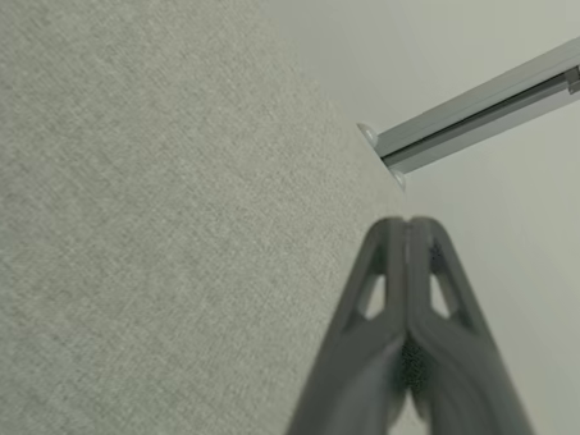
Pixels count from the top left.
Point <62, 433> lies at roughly one hundred eighty-seven millimetres from the camera.
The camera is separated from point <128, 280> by two hundred twenty-one millimetres.
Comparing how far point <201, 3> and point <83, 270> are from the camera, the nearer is point <83, 270>.
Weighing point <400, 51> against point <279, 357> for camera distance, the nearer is point <279, 357>.
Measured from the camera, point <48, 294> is one hundred ninety-nine millimetres away.
